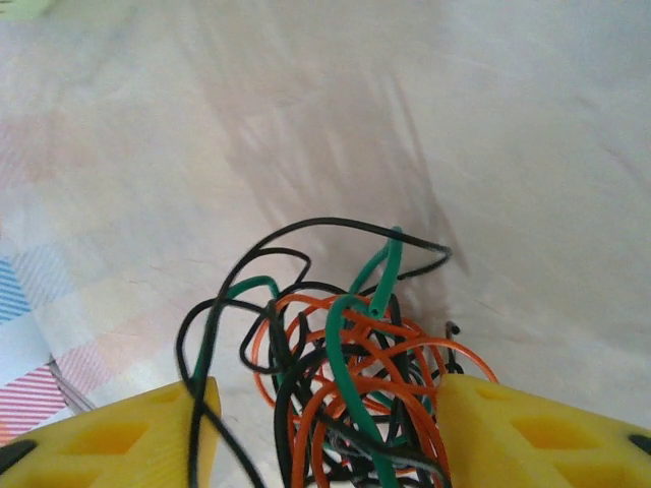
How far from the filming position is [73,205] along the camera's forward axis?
282 millimetres

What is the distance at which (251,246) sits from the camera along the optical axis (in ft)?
0.56

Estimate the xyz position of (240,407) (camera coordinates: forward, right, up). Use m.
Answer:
(0.236, -0.047, -0.096)

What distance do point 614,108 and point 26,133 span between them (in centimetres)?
34.5

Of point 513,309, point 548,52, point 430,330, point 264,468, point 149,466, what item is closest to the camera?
point 149,466

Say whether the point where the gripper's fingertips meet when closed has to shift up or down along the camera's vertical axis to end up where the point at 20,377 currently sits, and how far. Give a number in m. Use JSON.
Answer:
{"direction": "down", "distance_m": 0.158}

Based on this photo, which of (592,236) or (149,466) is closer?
(149,466)

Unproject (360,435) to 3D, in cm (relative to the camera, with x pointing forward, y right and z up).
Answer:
(8.1, 0.8, -3.9)

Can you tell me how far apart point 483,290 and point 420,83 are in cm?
5.8

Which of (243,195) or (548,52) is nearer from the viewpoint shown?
(548,52)

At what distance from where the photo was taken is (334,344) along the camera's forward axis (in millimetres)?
94

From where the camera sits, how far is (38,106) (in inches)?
9.97

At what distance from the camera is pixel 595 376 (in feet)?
0.33

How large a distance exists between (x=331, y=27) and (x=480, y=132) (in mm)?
50

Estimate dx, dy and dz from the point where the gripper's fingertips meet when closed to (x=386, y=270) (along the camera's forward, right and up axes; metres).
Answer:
(0.023, 0.017, 0.028)

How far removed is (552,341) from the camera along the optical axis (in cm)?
10.4

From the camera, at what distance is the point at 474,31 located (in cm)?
8.8

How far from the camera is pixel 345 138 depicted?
120 millimetres

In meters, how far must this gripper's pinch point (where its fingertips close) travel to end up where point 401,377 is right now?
0.03

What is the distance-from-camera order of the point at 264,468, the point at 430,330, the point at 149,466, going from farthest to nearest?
the point at 264,468
the point at 430,330
the point at 149,466

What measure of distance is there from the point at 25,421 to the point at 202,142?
654 millimetres

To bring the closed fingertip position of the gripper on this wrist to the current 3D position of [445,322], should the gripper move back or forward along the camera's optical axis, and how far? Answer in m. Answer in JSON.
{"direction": "forward", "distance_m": 0.030}

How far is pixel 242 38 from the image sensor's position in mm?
130

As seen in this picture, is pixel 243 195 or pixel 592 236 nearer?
pixel 592 236

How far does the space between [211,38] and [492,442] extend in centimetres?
14.4

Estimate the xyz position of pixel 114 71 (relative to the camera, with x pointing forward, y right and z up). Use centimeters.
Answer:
(18.4, -9.6, 8.1)

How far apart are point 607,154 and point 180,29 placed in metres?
0.14
